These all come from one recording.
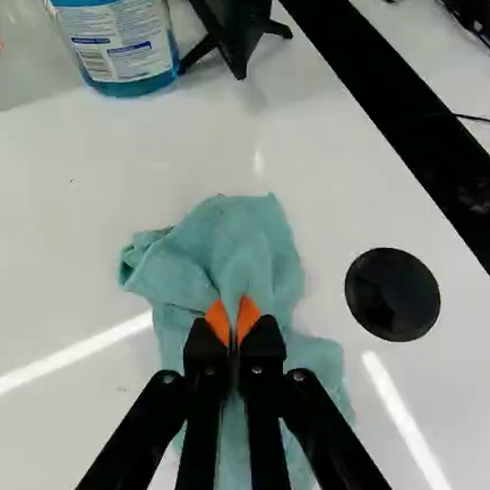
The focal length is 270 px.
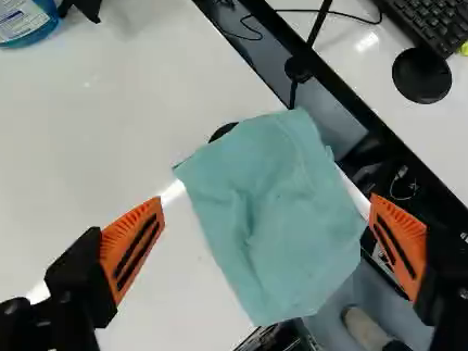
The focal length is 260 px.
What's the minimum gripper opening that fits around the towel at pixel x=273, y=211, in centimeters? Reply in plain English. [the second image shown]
Just about 19.1 centimeters.
